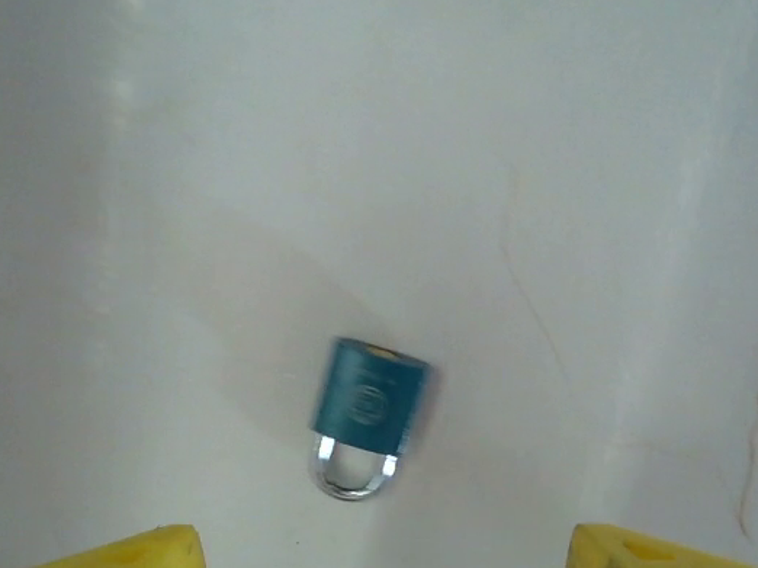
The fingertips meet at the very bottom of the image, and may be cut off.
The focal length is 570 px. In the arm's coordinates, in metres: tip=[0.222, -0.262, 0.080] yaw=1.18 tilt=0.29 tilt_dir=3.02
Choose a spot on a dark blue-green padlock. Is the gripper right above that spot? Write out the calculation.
Dark blue-green padlock: at (372, 388)
Where the gripper would land: (399, 448)
Error right in the picture ≈ -0.007 m
Error up in the picture ≈ 0.015 m
Picture right, in the arm's axes = (cos(yaw), sin(yaw)) = (cos(1.18), sin(1.18)) = (0.381, 0.925)
Picture up, in the arm's axes = (-sin(yaw), cos(yaw)) = (-0.925, 0.381)
Move = error right · picture right + error up · picture up = -0.007 · (0.381, 0.925) + 0.015 · (-0.925, 0.381) = (-0.017, -0.001) m
Target = tip + move = (0.222, -0.262) + (-0.017, -0.001) = (0.205, -0.263) m
Distance to move = √((-0.017)² + (-0.001)²) = 0.017 m
Lined up (within 0.02 m)? 0.017 < 0.02, so yes
